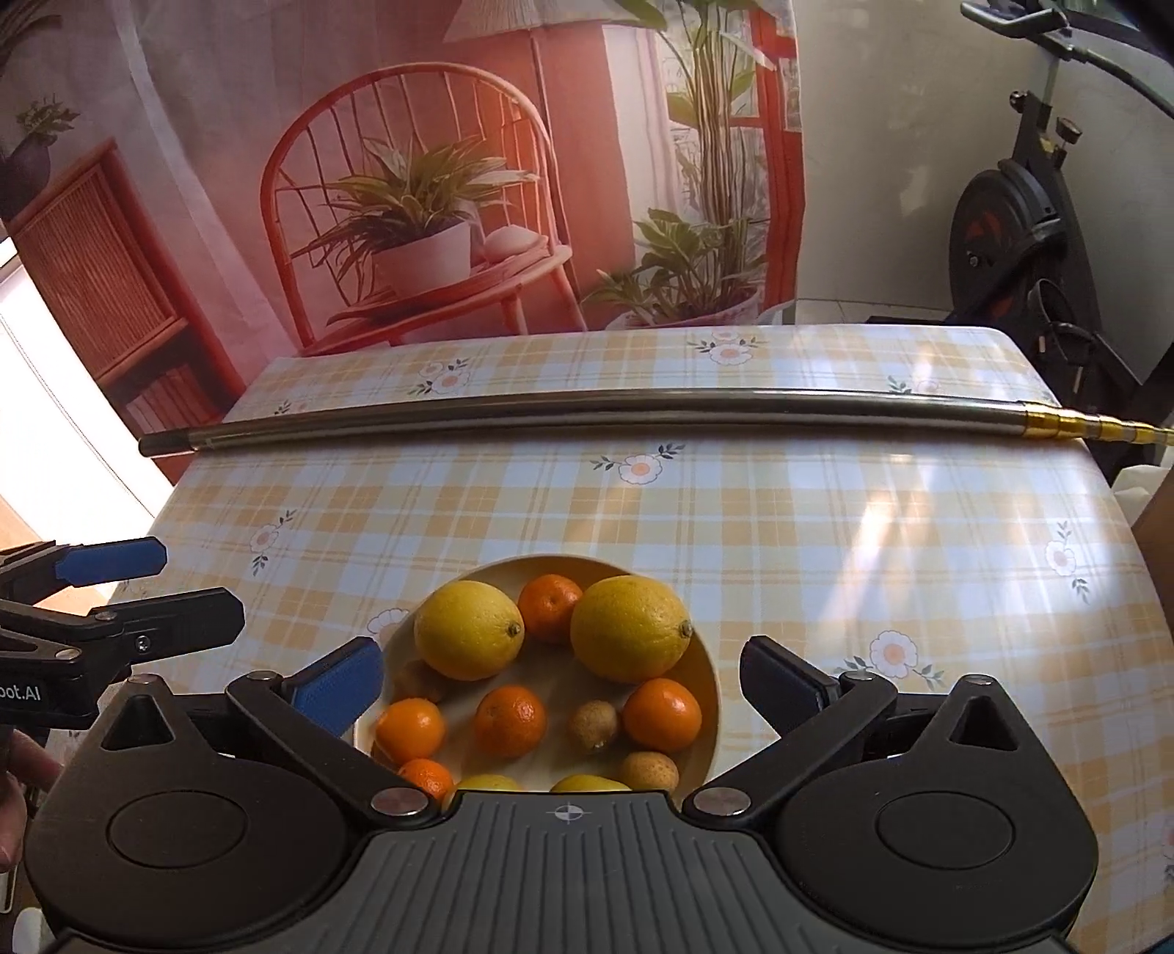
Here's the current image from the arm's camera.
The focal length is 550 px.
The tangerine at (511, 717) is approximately 1.5 in in width.
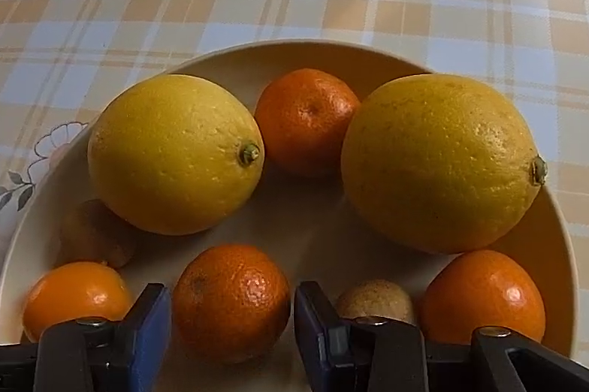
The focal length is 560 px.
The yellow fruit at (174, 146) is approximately 2.2 in in width.
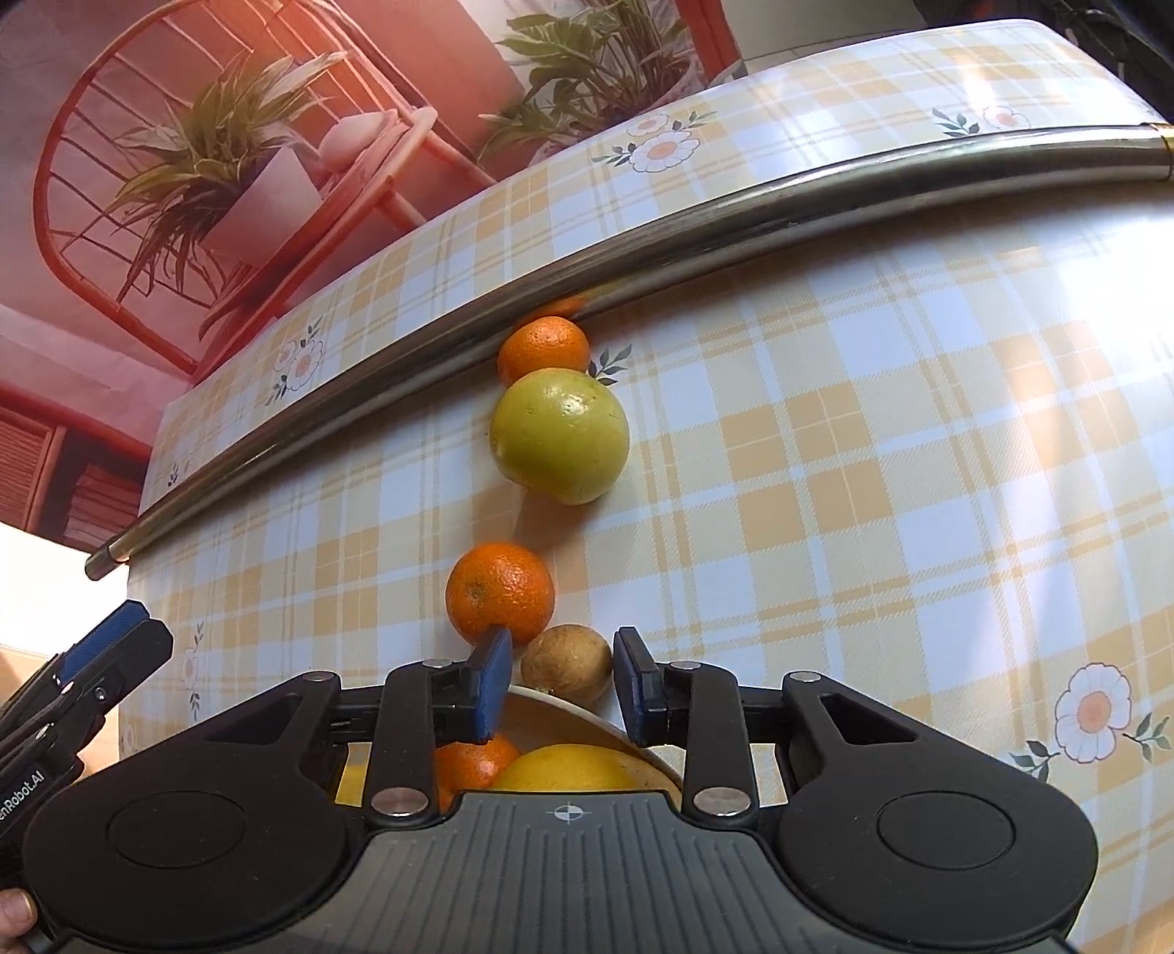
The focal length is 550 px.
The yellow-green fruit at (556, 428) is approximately 1.8 in in width.
